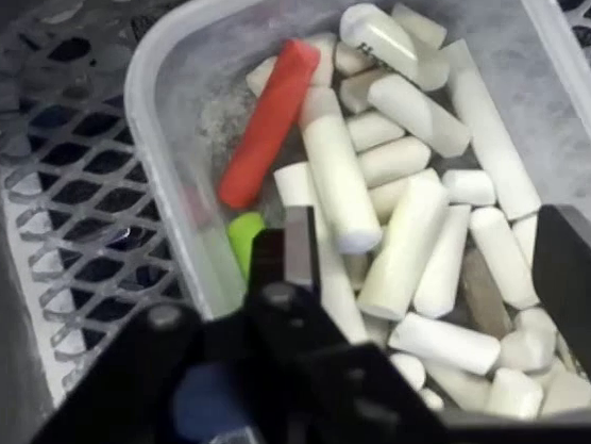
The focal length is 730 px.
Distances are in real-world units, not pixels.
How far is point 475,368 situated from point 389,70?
0.247ft

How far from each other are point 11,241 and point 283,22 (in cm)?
9.1

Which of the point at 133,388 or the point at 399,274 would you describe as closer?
the point at 133,388

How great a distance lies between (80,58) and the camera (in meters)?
0.19

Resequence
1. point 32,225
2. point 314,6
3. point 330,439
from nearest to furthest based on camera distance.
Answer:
point 330,439, point 314,6, point 32,225

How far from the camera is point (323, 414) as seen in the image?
3.54 inches

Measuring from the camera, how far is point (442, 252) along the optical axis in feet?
0.60

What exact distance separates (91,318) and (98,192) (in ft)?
0.11

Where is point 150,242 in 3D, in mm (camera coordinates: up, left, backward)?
(-5, 38, -193)

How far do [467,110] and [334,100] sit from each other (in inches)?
1.33

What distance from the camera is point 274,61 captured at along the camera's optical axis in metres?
0.18

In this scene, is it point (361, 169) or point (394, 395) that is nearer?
point (394, 395)

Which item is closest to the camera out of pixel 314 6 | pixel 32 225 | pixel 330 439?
pixel 330 439

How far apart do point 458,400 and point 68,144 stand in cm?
12.0

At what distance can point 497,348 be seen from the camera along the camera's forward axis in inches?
7.10

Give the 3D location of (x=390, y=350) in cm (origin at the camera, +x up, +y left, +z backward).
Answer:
(-3.1, -2.3, -18.3)

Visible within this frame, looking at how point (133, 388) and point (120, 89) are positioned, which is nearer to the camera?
point (133, 388)

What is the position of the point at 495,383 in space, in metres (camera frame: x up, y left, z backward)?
(-0.039, -0.048, -0.181)

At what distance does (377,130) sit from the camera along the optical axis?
0.18 m

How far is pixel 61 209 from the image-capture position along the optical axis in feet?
0.63

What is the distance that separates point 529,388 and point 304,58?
3.77 inches

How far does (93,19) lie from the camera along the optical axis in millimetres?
193

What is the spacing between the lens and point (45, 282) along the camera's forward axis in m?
0.19
